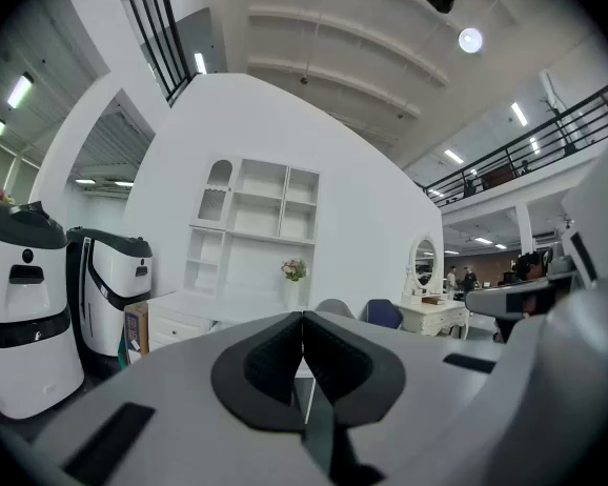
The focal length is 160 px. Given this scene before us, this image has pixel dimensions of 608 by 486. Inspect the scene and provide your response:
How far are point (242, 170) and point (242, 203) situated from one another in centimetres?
29.5

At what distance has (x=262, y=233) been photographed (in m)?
1.403

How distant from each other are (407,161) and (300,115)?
4.943m

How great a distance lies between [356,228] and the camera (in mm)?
1608

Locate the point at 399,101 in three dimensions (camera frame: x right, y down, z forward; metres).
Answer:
(3.144, -4.579, 3.668)

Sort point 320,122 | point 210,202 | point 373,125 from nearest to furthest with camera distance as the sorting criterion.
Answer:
point 210,202
point 320,122
point 373,125

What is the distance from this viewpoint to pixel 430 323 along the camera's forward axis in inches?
46.90

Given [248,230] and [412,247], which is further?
[412,247]

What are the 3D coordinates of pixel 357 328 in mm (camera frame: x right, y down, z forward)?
(30, 48, 81)

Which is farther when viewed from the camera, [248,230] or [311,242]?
[248,230]

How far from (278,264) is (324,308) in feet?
1.913

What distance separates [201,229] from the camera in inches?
42.12

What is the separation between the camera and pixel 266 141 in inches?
58.96

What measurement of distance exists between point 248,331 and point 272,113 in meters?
2.222

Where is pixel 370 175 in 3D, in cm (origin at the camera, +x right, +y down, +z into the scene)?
(80.6, -81.1, 174.6)

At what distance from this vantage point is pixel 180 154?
1.288m

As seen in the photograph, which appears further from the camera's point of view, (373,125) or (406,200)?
(373,125)

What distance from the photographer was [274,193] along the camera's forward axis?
1459 mm

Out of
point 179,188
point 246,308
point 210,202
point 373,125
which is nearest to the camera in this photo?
point 246,308

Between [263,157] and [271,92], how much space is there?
115.8 centimetres

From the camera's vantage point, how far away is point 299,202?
125.1 cm

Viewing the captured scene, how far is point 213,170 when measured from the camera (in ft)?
3.701

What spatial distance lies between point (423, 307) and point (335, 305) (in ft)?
3.111
